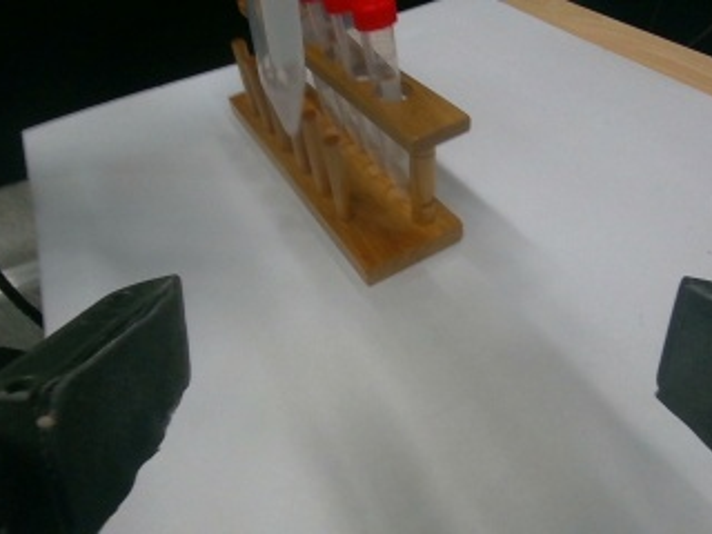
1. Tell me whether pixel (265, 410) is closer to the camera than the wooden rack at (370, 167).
Yep
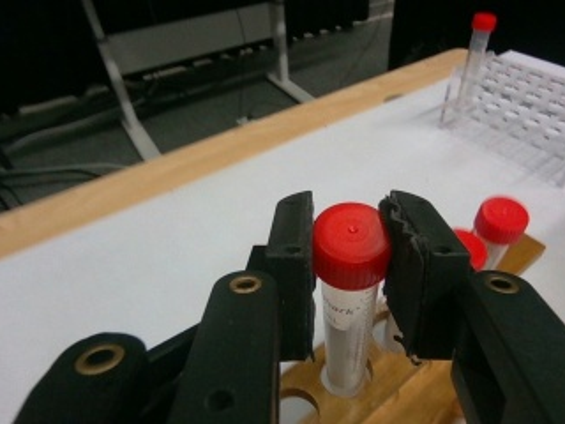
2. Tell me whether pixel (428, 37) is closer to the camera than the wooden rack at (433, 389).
Nope
